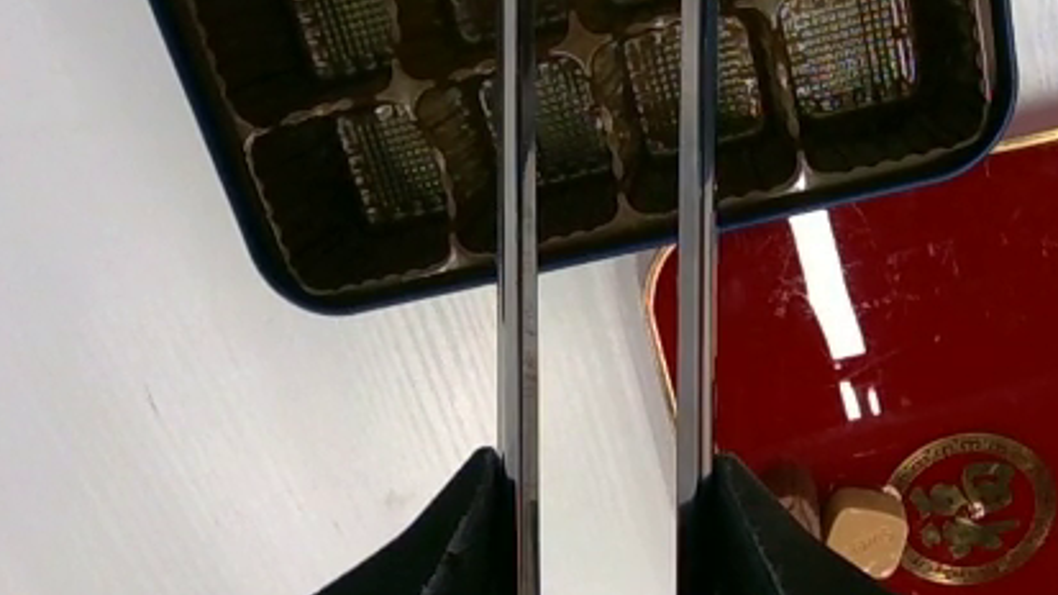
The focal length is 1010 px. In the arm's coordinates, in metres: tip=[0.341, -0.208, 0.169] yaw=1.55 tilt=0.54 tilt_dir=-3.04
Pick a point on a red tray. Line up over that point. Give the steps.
Red tray: pixel (1031, 326)
Going straight down, the gripper lands at: (647, 242)
Offset right in the picture ~ 0.114 m
Offset up in the picture ~ -0.024 m
Picture right, in the arm's axes = (cos(yaw), sin(yaw)) = (cos(1.55), sin(1.55)) = (0.021, 1.000)
Picture up, in the arm's axes = (-sin(yaw), cos(yaw)) = (-1.000, 0.021)
Move = offset right * picture right + offset up * picture up = 0.114 * (0.021, 1.000) + (-0.024) * (-1.000, 0.021) = (0.026, 0.113) m
New position = tip + move = (0.341, -0.208) + (0.026, 0.113) = (0.367, -0.095) m
Length of the move = sqrt(0.026**2 + 0.113**2) = 0.116 m
Lined up already (within 0.02 m)? 0.116 >= 0.02, so no
